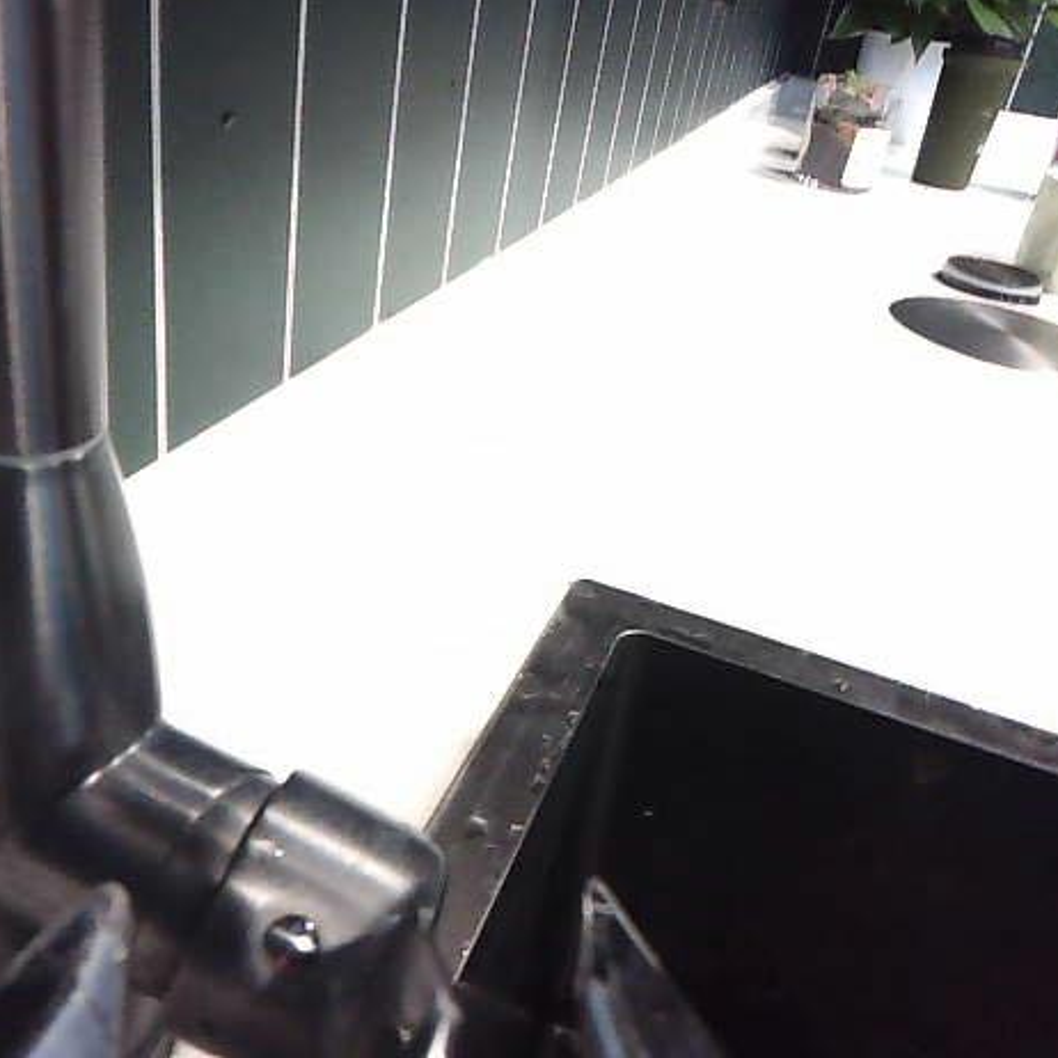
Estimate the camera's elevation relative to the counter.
220 mm

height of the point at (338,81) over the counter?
162 mm

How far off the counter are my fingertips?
139 mm

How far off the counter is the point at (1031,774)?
0 mm

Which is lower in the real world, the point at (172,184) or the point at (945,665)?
The point at (945,665)

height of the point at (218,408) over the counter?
62 mm

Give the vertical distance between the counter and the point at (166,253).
123 mm

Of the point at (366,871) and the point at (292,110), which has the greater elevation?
The point at (292,110)

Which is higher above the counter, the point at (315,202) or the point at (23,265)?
The point at (23,265)

